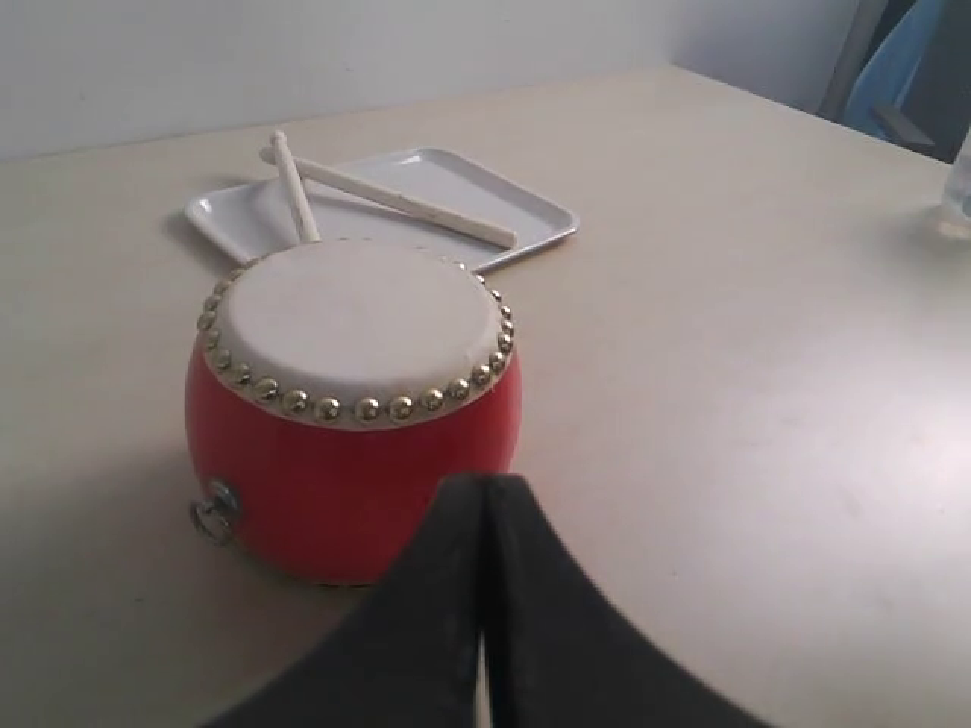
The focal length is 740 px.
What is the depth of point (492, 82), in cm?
87.9
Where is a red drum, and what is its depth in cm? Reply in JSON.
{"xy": [352, 382], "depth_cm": 25.5}
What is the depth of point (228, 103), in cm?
68.9
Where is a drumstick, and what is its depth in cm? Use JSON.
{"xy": [422, 211], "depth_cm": 57.5}
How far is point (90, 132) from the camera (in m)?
0.626
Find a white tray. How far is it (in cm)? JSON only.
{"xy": [248, 220], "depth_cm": 55.5}
